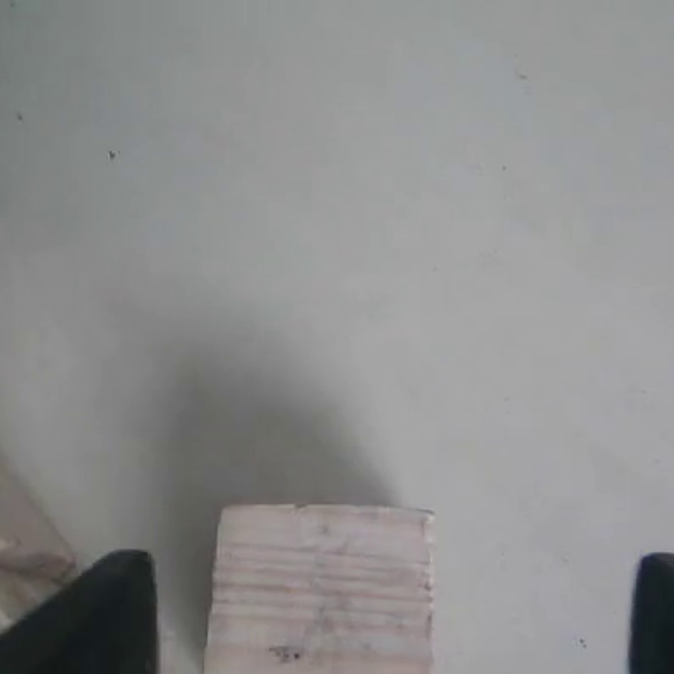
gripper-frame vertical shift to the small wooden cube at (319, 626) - 1.7 inches down
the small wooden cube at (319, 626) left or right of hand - Left
